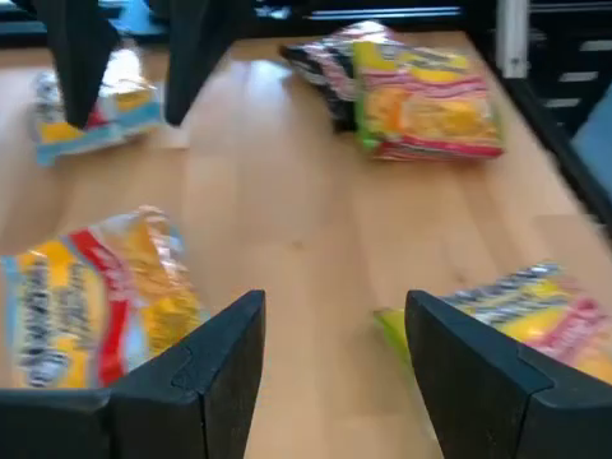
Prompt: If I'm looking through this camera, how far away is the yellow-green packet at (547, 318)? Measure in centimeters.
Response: Around 24.4 centimeters

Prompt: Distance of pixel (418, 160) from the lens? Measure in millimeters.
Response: Around 369 millimeters

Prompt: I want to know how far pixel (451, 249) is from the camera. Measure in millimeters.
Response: Around 319 millimeters

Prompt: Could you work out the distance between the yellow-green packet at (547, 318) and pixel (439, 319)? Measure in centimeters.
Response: Around 19.8 centimeters

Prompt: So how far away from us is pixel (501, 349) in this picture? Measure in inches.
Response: Around 2.8 inches

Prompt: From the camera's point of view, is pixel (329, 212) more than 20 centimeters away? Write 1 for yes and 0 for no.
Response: 1

